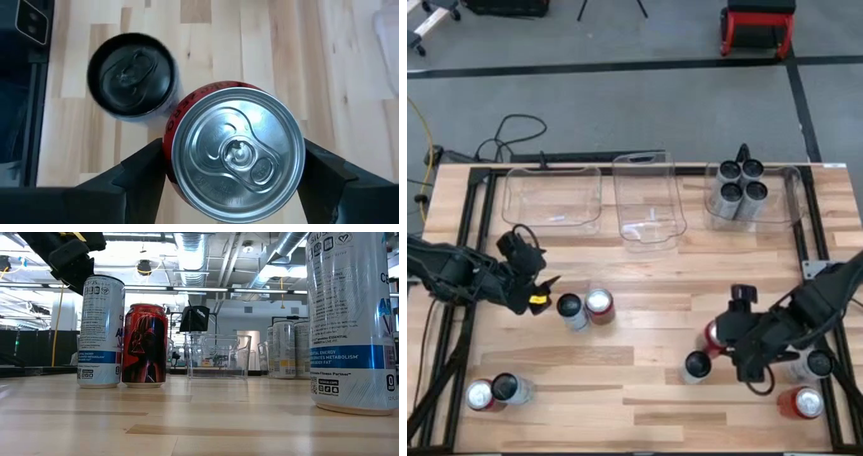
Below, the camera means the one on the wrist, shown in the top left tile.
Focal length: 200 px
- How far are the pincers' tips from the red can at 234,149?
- About 0.03 metres straight-line.
